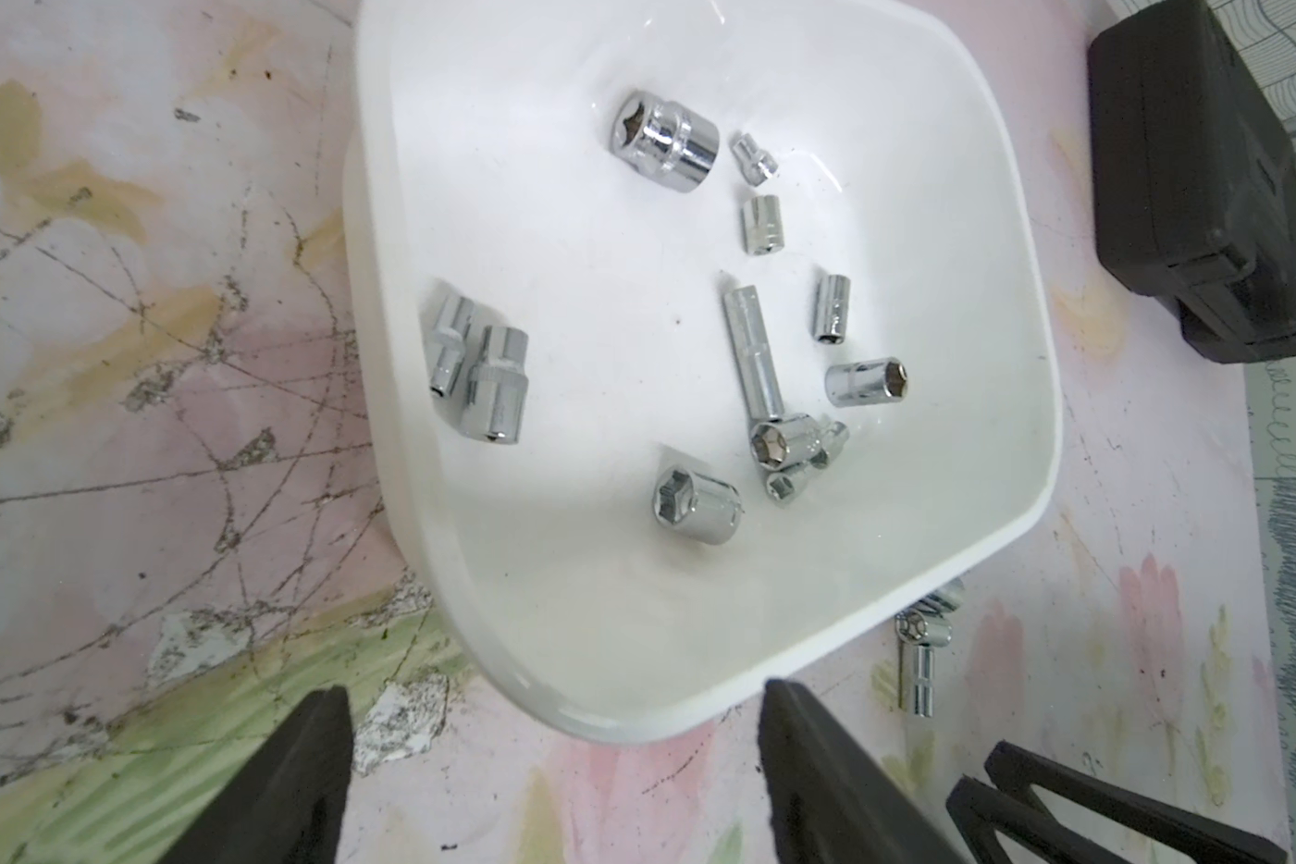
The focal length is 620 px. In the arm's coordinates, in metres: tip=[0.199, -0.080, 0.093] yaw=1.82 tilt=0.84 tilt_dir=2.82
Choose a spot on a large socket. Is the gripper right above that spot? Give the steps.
Large socket: at (663, 143)
Spot straight below the gripper: (524, 706)
Offset right in the image ≈ 0.073 m
Offset up in the image ≈ 0.141 m
Image right, in the arm's axes = (cos(yaw), sin(yaw)) = (cos(1.82), sin(1.82)) = (-0.247, 0.969)
Image up, in the arm's axes = (-sin(yaw), cos(yaw)) = (-0.969, -0.247)
Move = offset right × image right + offset up × image up = 0.073 × (-0.247, 0.969) + 0.141 × (-0.969, -0.247) = (-0.155, 0.036) m
Target = tip + move = (0.199, -0.080) + (-0.155, 0.036) = (0.044, -0.044) m
Length of the move = √((-0.155)² + 0.036²) = 0.159 m
Lined up (within 0.02 m)? 0.159 ≥ 0.02, so no
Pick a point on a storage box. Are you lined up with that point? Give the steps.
Storage box: at (545, 68)
Spot straight below the gripper: (524, 706)
Offset right in the image ≈ 0.030 m
Offset up in the image ≈ 0.152 m
Image right, in the arm's axes = (cos(yaw), sin(yaw)) = (cos(1.82), sin(1.82)) = (-0.247, 0.969)
Image up, in the arm's axes = (-sin(yaw), cos(yaw)) = (-0.969, -0.247)
Move = offset right × image right + offset up × image up = 0.030 × (-0.247, 0.969) + 0.152 × (-0.969, -0.247) = (-0.155, -0.008) m
Target = tip + move = (0.199, -0.080) + (-0.155, -0.008) = (0.044, -0.088) m
Length of the move = √((-0.155)² + (-0.008)²) = 0.155 m
Lined up (within 0.02 m)? 0.155 ≥ 0.02, so no
